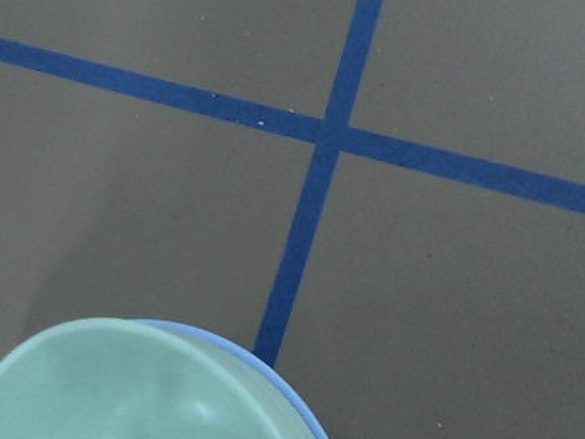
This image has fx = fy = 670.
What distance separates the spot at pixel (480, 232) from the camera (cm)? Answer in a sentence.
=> The distance between the lens and the spot at pixel (480, 232) is 24.6cm.
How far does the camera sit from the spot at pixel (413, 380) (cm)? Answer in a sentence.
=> In camera coordinates, the spot at pixel (413, 380) has a depth of 24.2cm.
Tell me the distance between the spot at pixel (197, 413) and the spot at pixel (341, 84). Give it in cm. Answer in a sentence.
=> The actual distance between the spot at pixel (197, 413) and the spot at pixel (341, 84) is close to 13.6cm.
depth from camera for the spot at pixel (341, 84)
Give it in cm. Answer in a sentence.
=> Relative to the camera, the spot at pixel (341, 84) sits at a depth of 26.4cm.
